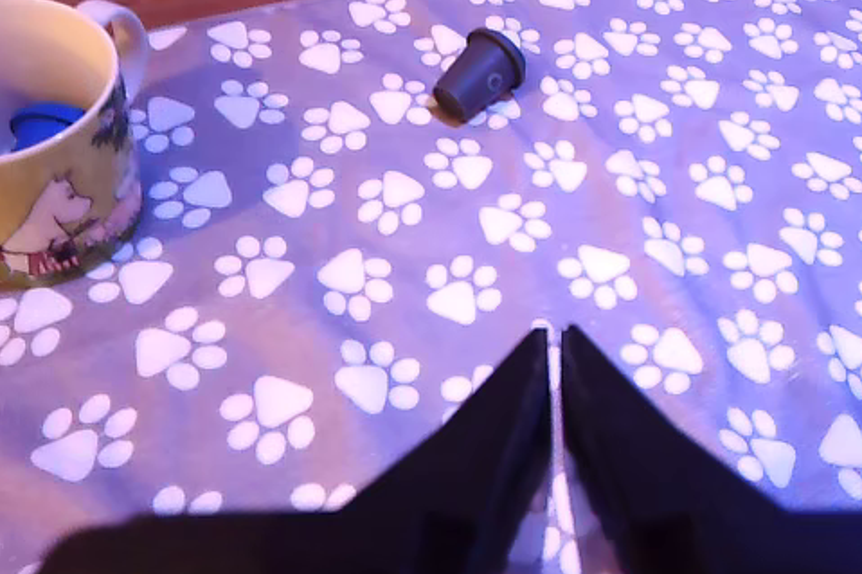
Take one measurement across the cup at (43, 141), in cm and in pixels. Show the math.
True span: about 10.5 cm
Opposite edges: (43, 0), (43, 283)
Span in the image = 283 - 0 = 283 px
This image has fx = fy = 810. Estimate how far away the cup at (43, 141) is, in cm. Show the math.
Distance from the camera = focal length * true span / span in the image = 810 * 10.5 / 283 = 30.1 cm
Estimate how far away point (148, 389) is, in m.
0.29
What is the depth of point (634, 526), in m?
0.07
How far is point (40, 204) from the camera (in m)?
0.27
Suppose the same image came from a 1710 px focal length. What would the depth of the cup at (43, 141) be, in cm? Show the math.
Distance from the camera = focal length * true span / span in the image = 1710 * 10.5 / 283 = 63.4 cm
